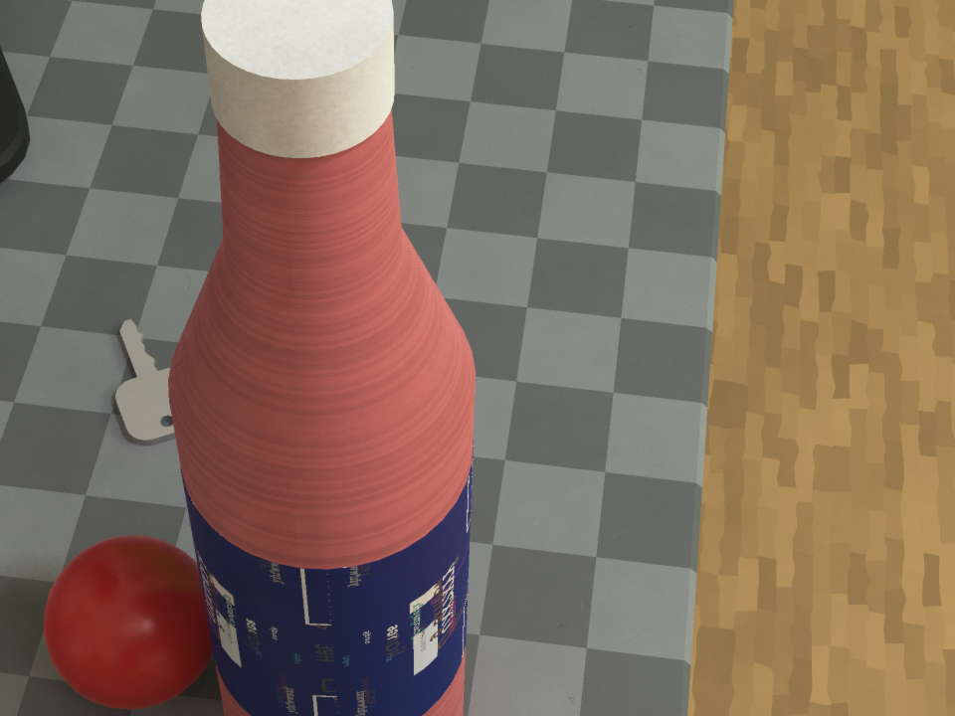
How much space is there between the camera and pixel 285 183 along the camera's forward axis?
30.2cm

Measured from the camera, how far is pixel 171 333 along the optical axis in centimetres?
54.8

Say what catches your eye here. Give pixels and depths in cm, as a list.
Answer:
- bottle [322,386]: 33.4 cm

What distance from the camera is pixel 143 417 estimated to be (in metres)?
0.525

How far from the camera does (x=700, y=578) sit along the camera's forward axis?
121.6 cm

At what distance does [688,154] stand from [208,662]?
230 mm

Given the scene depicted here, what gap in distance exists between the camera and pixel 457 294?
1.837ft

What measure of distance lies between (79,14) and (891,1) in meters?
1.071

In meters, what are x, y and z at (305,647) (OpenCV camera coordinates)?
(-0.036, 0.060, 0.390)

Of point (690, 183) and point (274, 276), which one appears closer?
point (274, 276)

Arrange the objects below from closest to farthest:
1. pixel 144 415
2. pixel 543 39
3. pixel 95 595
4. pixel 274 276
pixel 274 276, pixel 95 595, pixel 144 415, pixel 543 39

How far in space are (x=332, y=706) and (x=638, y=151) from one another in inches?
9.88

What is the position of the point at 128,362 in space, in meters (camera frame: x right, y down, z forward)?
(-0.101, 0.001, 0.541)

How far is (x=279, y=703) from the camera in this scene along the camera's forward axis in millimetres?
414

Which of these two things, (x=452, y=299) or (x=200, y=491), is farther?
(x=452, y=299)

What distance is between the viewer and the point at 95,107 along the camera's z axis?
1.986 feet

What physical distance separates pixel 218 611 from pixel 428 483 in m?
0.070

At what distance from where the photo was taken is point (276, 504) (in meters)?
0.349
